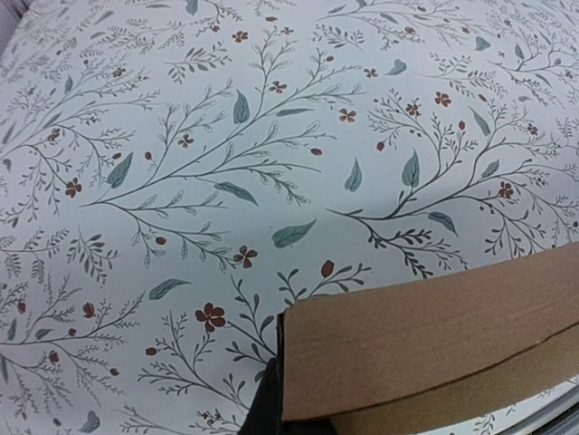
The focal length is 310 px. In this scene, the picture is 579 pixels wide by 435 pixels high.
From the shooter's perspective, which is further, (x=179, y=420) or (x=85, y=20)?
(x=85, y=20)

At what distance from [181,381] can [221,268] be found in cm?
8.3

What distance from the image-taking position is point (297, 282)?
0.195 meters

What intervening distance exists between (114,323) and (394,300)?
189 mm

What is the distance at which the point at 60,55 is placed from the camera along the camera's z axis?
27.9 cm

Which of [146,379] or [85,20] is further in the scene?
[85,20]

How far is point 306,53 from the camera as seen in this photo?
25.4 centimetres

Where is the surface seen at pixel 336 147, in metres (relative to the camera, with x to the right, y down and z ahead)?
(0.037, -0.049, 0.224)

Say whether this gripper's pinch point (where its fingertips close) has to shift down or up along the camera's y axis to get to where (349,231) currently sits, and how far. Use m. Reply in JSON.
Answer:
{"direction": "up", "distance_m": 0.040}

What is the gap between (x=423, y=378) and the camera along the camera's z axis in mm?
74

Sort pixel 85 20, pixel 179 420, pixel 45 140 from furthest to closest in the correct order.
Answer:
1. pixel 85 20
2. pixel 45 140
3. pixel 179 420

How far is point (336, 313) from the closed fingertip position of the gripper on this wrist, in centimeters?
2.7

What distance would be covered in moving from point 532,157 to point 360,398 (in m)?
0.275

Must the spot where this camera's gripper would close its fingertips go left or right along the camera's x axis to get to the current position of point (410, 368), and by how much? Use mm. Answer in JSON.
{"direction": "right", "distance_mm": 35}

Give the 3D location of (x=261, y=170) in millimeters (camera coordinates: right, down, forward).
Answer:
(-18, -30, 219)

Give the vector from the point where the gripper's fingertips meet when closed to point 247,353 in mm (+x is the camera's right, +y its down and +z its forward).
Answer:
(-25, 37, 89)

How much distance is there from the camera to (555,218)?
0.659ft

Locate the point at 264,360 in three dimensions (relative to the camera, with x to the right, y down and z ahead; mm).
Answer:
(-14, 93, 180)

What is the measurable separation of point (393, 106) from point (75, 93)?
312 mm

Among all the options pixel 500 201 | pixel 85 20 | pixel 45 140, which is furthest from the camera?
pixel 85 20

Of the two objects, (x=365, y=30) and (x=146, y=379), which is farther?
(x=365, y=30)

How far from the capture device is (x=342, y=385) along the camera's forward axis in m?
0.072

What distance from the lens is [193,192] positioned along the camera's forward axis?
0.707ft

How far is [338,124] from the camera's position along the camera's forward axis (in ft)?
0.753

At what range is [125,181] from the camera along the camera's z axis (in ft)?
0.724

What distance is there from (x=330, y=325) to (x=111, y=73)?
30.9 cm

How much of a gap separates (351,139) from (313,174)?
0.138ft
